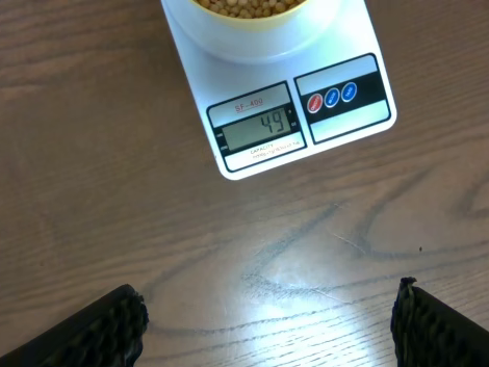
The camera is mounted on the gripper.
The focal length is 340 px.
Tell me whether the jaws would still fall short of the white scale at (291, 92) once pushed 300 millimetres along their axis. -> No.
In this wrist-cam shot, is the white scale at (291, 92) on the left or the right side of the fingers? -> Pretty sure it's right.
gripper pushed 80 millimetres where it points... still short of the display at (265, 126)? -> Yes.
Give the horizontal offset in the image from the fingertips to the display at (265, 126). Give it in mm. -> Probably 3 millimetres to the left.
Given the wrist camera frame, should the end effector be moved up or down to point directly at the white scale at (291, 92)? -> Nudge it up.
